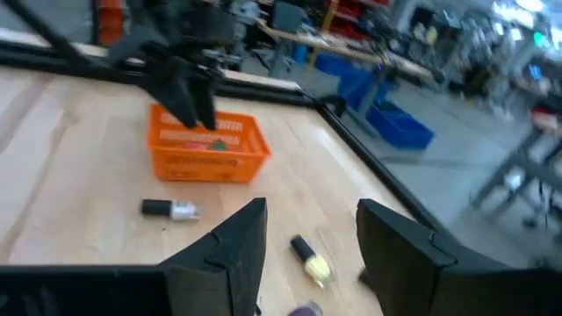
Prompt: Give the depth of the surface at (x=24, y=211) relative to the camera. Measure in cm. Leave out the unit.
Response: 26

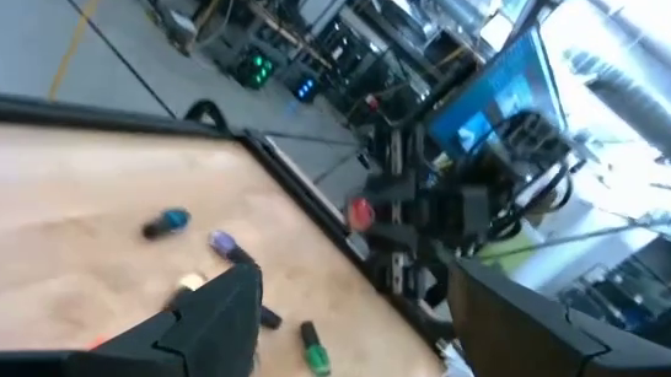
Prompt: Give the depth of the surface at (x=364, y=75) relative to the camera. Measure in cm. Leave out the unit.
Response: 559

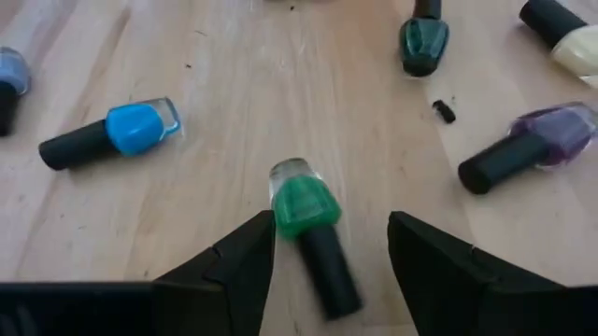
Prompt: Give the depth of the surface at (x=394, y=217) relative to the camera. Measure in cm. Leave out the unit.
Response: 10

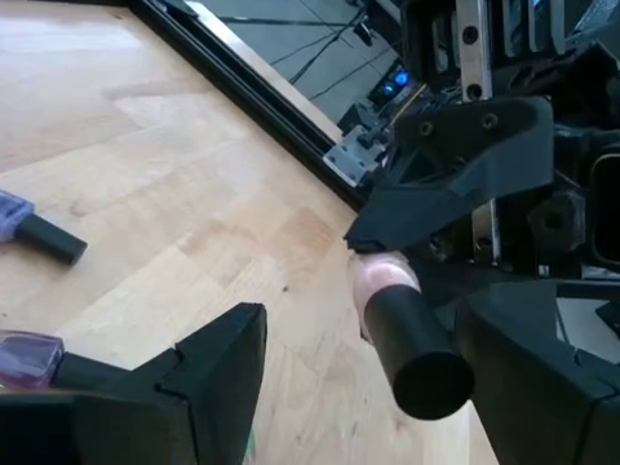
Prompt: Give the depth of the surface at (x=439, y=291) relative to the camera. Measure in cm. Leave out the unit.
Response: 14

